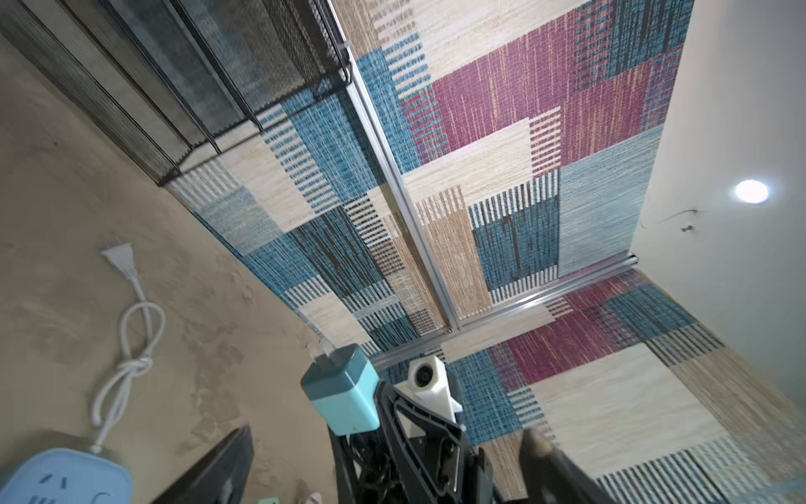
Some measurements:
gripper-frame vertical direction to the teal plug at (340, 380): Down.
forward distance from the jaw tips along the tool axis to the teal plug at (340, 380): 1.4 inches.
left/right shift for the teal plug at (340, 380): 1.0 inches left.
